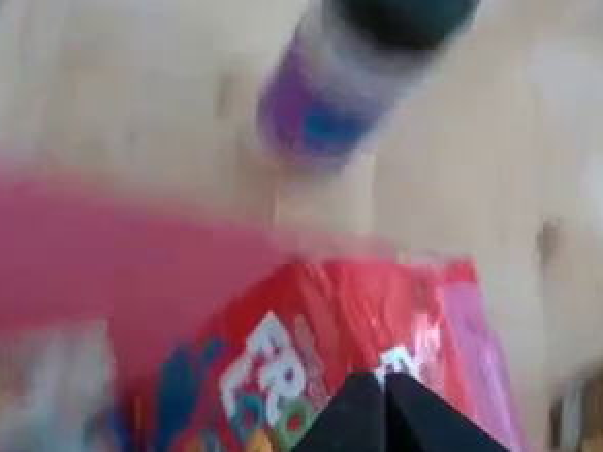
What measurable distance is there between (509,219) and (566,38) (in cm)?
14.8

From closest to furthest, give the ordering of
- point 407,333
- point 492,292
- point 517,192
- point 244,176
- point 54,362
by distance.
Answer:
point 407,333
point 54,362
point 244,176
point 492,292
point 517,192

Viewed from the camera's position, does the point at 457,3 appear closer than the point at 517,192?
Yes

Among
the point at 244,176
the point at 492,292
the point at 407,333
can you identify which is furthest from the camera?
the point at 492,292

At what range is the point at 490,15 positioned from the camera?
15.39 inches

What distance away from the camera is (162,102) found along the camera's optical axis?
284 mm

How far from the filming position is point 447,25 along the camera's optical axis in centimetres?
20.5

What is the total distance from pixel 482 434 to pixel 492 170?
0.914ft

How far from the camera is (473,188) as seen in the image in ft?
1.087

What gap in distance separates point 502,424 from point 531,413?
188 millimetres

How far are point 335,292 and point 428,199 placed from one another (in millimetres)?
207

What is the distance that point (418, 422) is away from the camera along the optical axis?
8.3 cm

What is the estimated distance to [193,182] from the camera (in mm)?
274

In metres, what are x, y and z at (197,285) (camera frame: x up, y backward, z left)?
(-0.022, -0.238, 0.037)

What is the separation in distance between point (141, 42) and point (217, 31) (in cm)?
3.6

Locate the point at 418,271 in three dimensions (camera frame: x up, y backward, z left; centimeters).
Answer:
(-0.9, -12.8, -2.2)

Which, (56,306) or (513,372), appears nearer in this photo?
(56,306)

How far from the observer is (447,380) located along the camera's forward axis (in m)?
0.119

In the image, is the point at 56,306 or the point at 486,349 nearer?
the point at 486,349

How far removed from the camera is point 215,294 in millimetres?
240

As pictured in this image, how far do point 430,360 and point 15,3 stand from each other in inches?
9.32

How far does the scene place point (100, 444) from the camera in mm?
180

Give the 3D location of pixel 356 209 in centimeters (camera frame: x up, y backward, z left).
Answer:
(0.7, -29.9, -2.5)
